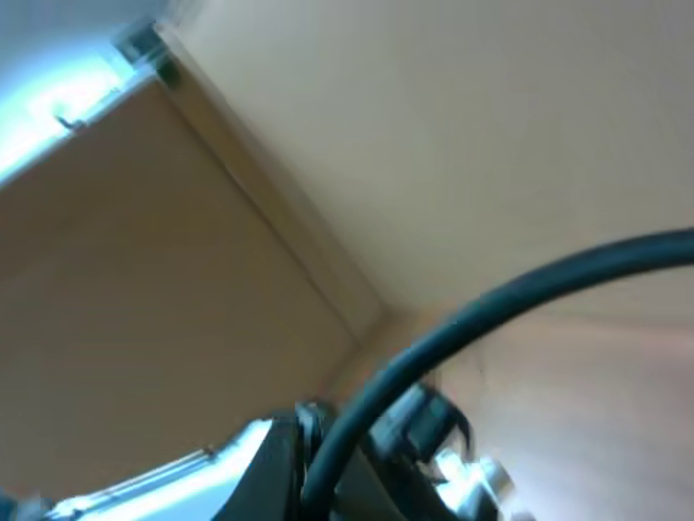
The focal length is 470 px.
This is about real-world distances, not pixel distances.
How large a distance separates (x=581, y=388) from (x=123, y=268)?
79.8 cm

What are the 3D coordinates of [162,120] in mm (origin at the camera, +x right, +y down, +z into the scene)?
(-368, -279, 909)

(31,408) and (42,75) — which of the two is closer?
(31,408)

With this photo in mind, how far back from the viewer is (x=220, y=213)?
97.0 cm

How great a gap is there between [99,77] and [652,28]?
2.21 metres

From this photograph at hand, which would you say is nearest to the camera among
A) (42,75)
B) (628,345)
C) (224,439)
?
(628,345)

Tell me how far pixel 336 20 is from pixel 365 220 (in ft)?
1.33

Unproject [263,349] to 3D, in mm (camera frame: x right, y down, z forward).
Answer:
(-182, 193, 1012)

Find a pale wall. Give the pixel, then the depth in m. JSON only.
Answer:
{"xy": [550, 116], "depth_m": 0.570}

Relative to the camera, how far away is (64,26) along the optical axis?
196.1 centimetres

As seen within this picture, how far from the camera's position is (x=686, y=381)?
62.1cm

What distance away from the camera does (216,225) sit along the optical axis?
38.02 inches

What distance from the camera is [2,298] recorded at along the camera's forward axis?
755mm

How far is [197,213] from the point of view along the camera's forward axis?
3.097 ft

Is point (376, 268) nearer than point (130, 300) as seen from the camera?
No

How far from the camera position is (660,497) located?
1.761 feet

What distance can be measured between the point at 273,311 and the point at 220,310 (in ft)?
0.40

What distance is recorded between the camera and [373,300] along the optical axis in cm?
117.6

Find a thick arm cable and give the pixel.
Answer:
[550, 291]
